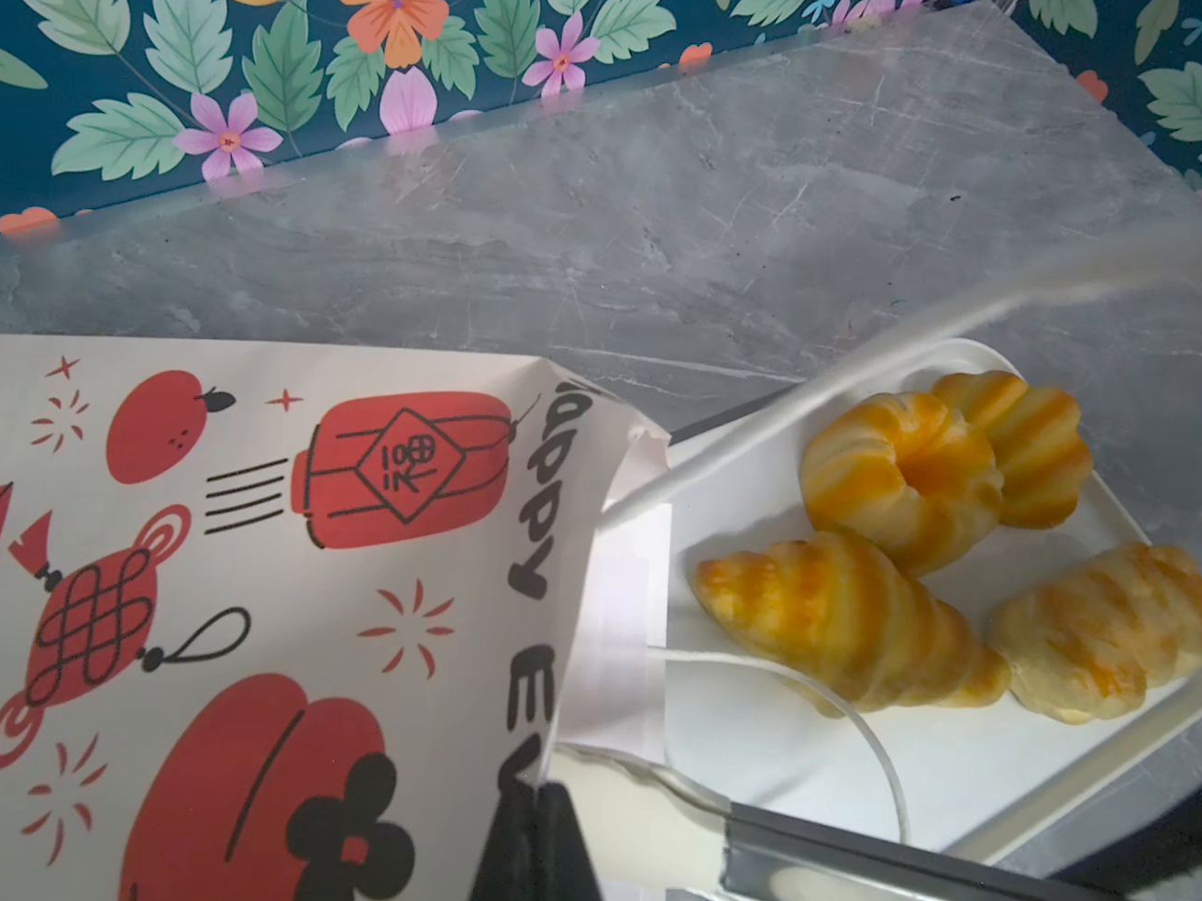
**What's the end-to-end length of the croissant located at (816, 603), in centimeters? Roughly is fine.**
around 14 cm

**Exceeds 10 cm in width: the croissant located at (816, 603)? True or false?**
false

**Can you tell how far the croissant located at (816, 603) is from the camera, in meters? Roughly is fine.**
around 0.27 m

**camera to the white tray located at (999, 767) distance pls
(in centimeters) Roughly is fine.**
around 30 cm

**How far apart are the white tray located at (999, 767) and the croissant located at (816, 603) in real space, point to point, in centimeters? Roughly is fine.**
around 13 cm

